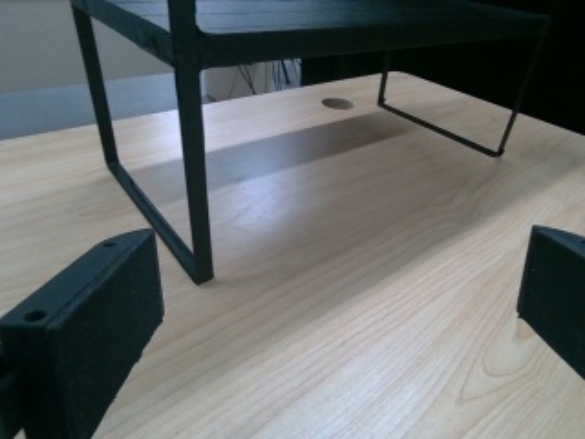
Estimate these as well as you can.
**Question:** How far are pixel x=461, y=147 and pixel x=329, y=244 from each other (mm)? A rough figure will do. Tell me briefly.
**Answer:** Around 294 millimetres, point to point.

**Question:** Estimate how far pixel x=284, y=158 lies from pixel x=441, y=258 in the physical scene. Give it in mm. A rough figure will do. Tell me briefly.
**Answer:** approx 209 millimetres

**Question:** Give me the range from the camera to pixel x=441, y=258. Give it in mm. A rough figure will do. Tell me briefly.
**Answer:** Depth: 323 millimetres.

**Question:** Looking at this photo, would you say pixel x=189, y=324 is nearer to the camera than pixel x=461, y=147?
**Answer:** Yep

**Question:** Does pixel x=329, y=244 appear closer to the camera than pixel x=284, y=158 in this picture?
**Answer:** Yep

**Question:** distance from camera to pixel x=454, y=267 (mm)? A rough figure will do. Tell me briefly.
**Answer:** Close to 314 millimetres.

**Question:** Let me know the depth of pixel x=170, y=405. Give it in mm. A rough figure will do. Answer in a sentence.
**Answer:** It's about 204 millimetres away.

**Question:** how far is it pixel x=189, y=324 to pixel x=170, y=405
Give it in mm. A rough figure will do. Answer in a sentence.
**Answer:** I get 53 millimetres.

